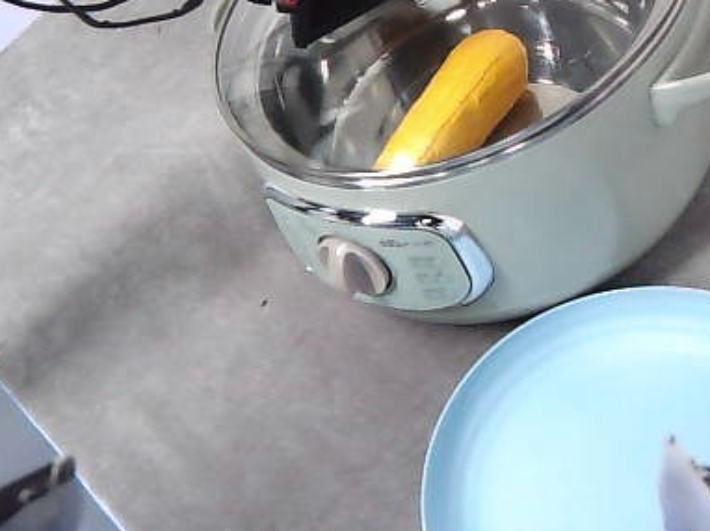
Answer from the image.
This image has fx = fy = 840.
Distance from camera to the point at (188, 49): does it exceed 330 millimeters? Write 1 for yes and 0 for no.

1

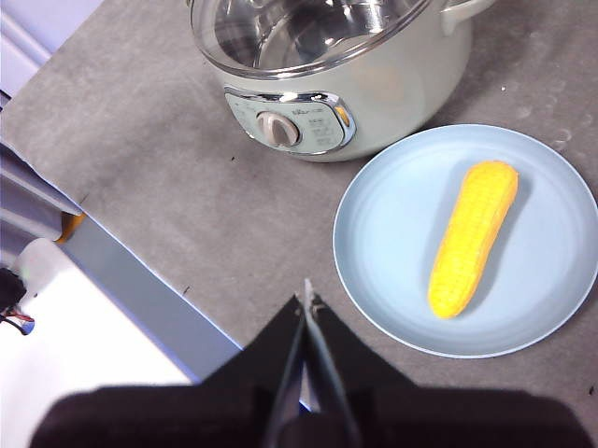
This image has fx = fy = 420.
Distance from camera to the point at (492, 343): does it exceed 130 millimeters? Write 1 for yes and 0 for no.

1

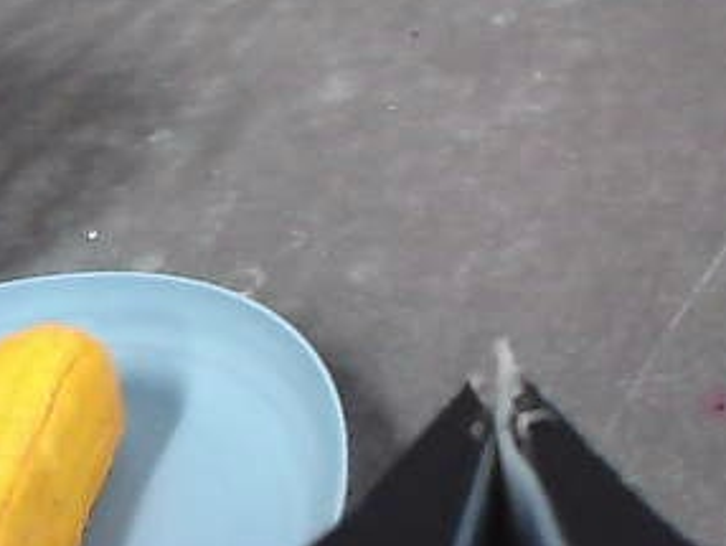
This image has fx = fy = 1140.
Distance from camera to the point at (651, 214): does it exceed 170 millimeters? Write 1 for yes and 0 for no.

1

